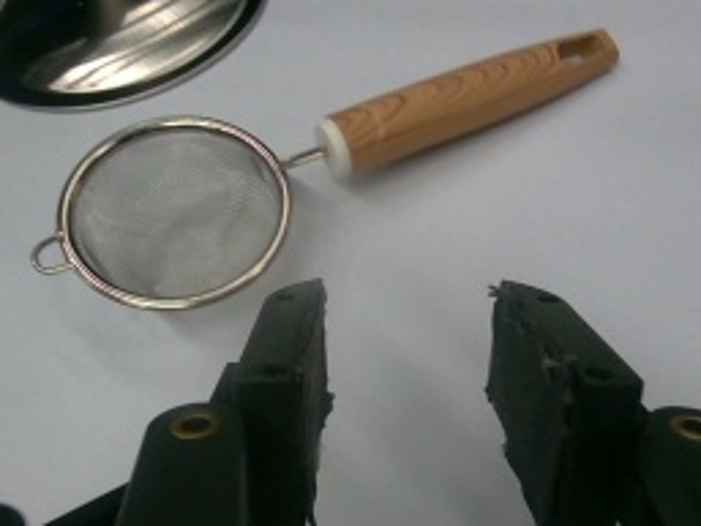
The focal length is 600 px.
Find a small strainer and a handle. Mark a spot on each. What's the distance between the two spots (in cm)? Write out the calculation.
Small strainer: pixel (175, 197), depth: about 20.6 cm
Handle: pixel (445, 107), depth: about 19.9 cm
Gap across the image: about 9.7 cm
Depth gap = 20.6 - 19.9 = 0.7 cm
Straight-line distance = sqrt(gap across the image^2 + depth gap^2) = sqrt(9.7^2 + 0.7^2) = 9.7 cm
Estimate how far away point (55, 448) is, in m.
0.172
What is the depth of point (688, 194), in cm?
19.6
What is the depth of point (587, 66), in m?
0.220
